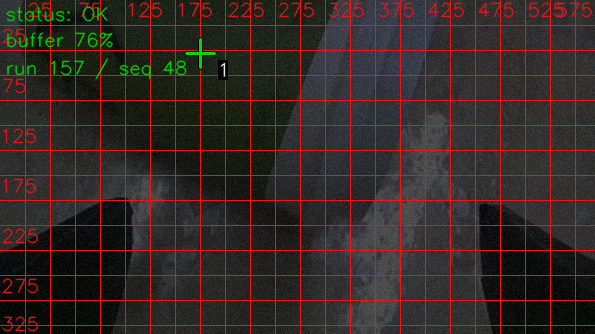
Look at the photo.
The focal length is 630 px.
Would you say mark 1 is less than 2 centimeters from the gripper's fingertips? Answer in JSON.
{"value": false}
